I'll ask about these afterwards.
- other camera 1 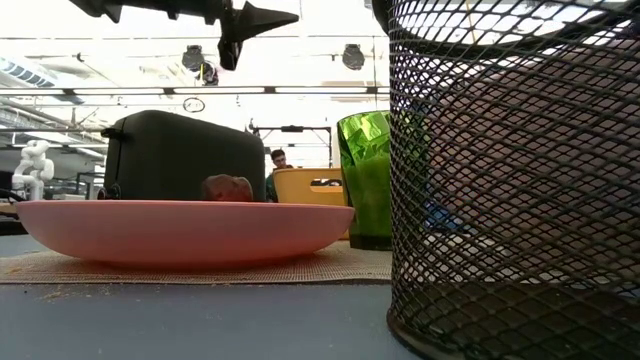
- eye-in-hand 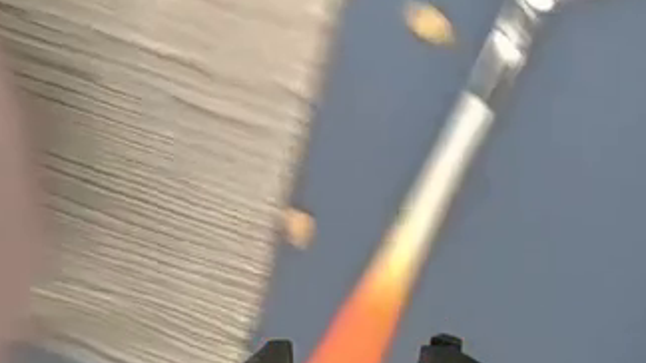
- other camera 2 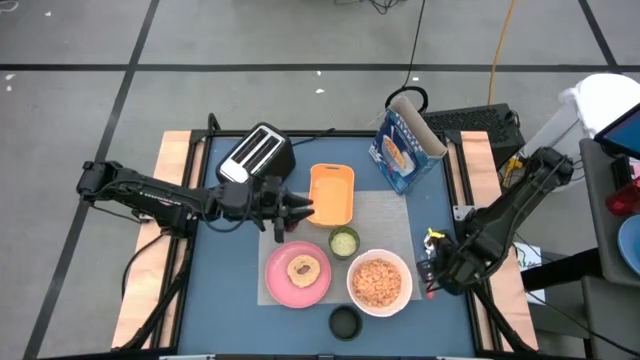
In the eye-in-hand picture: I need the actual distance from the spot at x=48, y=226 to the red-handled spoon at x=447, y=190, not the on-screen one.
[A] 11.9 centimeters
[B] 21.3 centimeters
[A]

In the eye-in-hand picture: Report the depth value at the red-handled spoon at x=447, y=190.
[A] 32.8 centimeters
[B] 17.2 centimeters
[B]

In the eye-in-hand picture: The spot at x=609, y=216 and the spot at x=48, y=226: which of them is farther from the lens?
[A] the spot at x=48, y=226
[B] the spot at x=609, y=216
[A]

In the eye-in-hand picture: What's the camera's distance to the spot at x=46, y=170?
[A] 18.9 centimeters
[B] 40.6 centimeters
[A]

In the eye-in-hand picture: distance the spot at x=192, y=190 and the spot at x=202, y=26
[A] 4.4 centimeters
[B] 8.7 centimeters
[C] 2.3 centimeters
[A]

